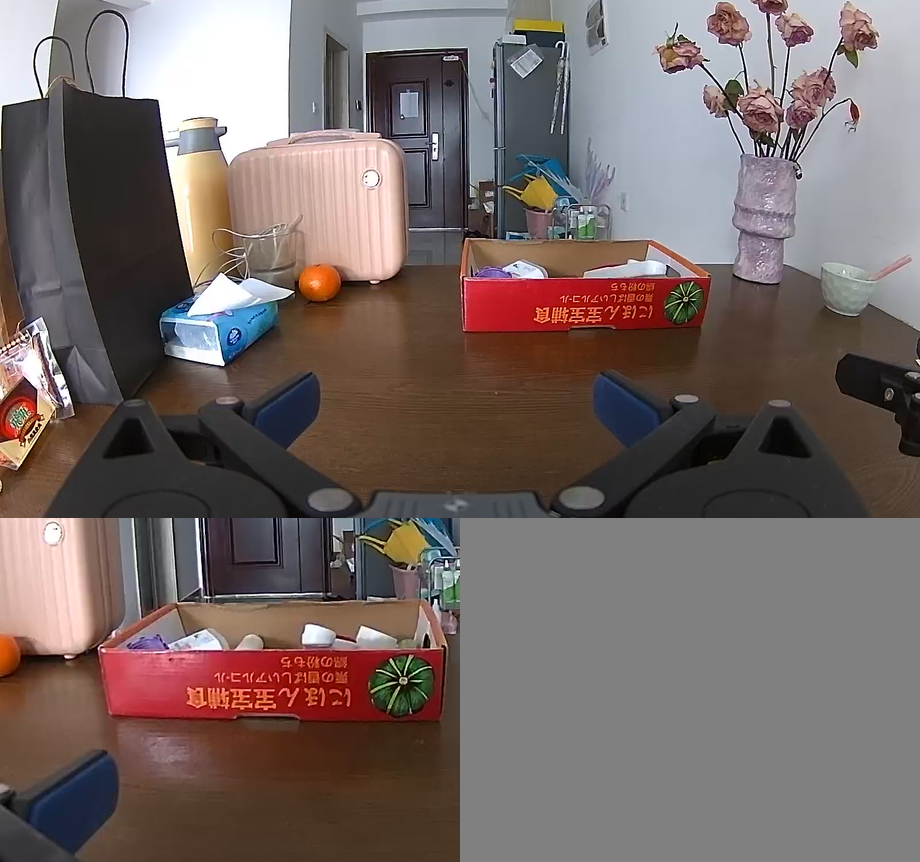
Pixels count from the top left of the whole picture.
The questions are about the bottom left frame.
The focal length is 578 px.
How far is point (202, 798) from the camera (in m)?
0.397
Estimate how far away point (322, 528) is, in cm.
496.9
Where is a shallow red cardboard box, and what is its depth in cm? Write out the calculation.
Pixel: (275, 686)
Endpoints: (99, 660), (449, 660)
Size in the image = 449 - 99 = 350 px
Real size ~ 32.9 cm
Distance = focal length * real size / size in the image = 578 * 32.9 / 350 = 54.3 cm
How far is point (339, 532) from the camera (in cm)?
496.6
